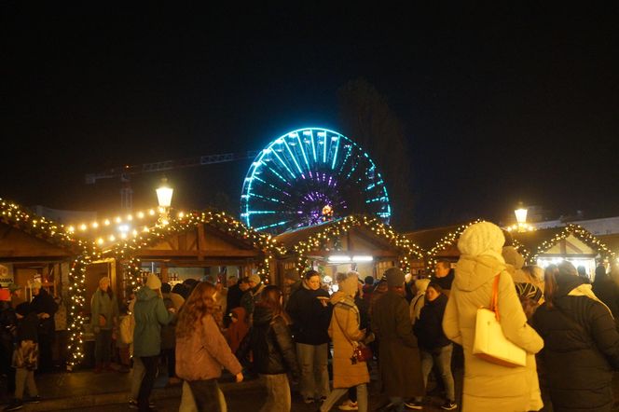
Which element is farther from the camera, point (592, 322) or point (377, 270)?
point (377, 270)

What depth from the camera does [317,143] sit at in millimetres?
27828

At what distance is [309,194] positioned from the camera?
2752 cm

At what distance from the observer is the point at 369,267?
64.1ft

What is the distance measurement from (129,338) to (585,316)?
7.51 meters

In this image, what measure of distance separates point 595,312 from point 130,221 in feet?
43.6

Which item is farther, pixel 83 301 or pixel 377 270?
pixel 377 270

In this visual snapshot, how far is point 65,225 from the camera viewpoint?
1359cm

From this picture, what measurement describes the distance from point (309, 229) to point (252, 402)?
7.99m

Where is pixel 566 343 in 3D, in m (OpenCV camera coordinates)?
(1.97, 1.05, 5.26)

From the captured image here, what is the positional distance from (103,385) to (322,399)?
3.99 m

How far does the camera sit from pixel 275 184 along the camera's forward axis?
26.7 m

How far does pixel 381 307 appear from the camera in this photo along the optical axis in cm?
830

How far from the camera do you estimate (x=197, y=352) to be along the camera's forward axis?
6.46 metres

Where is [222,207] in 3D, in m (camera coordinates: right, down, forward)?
(-8.54, 0.14, 67.31)

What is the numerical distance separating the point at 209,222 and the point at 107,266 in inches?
139

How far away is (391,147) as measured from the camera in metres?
43.2

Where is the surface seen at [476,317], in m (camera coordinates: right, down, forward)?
(1.10, 0.73, 4.52)

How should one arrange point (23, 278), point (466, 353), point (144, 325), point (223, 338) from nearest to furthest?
point (466, 353)
point (223, 338)
point (144, 325)
point (23, 278)

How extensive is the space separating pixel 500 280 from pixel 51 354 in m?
11.0

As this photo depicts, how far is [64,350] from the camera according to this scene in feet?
44.8

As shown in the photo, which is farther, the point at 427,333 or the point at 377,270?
the point at 377,270

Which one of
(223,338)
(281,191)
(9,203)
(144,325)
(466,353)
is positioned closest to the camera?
(466,353)
